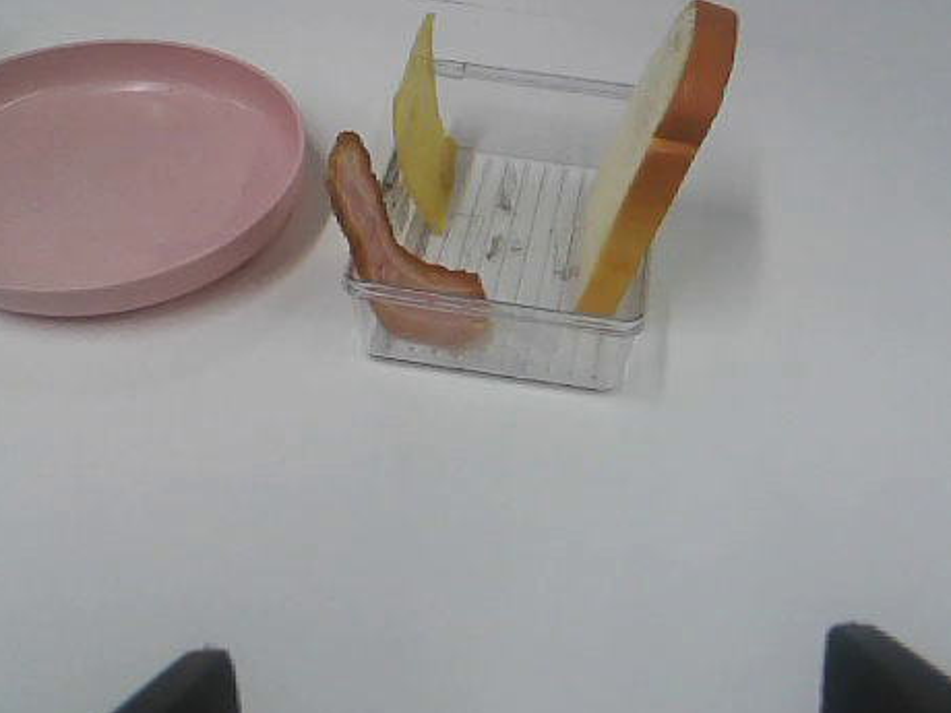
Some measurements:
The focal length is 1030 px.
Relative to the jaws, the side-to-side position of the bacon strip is 5 centimetres left.
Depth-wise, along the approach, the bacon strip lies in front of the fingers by 35 centimetres.
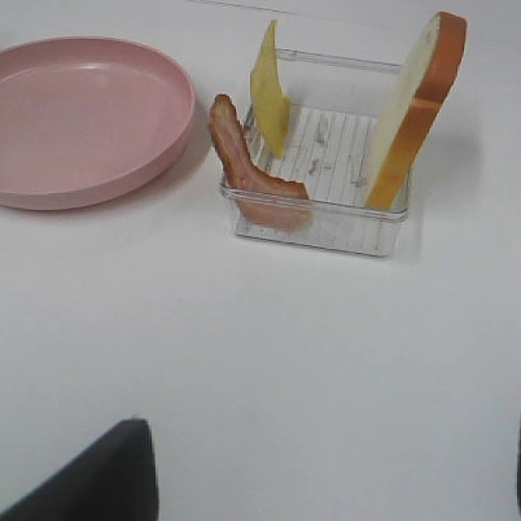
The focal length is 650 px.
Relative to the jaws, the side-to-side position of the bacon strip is 5 centimetres left.
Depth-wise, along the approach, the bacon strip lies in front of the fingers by 35 centimetres.
